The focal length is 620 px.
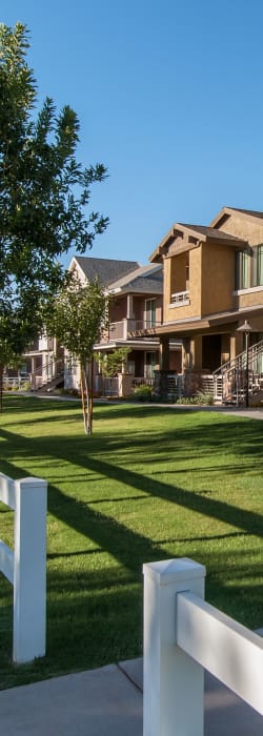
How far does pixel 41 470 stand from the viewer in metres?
9.82

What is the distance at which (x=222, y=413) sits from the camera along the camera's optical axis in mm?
17359

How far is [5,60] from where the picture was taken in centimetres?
784

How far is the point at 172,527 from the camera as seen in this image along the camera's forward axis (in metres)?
6.24

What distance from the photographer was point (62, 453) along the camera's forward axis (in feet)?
38.8

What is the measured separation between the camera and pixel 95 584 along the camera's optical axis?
15.4ft

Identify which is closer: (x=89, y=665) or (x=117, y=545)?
(x=89, y=665)

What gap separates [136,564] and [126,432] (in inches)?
397

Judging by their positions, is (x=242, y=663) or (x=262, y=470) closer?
(x=242, y=663)

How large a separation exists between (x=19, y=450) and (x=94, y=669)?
9.46m

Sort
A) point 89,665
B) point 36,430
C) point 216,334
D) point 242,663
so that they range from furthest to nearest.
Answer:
point 216,334
point 36,430
point 89,665
point 242,663

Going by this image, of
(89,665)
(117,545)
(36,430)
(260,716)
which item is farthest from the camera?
(36,430)

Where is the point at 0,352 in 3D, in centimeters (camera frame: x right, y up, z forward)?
(-263, 31, 1234)

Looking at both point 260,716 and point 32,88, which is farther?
point 32,88

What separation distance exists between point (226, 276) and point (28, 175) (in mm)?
18497

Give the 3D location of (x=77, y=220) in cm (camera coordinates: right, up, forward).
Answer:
(-71, 194, 809)

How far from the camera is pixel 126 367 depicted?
34406 mm

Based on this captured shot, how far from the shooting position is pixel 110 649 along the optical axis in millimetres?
3586

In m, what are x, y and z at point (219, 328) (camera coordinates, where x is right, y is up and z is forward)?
(3.46, 1.56, 24.27)

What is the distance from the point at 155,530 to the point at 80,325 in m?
9.25

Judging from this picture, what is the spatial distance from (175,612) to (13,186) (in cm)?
660

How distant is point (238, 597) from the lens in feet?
14.1

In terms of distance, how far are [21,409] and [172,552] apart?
787 inches
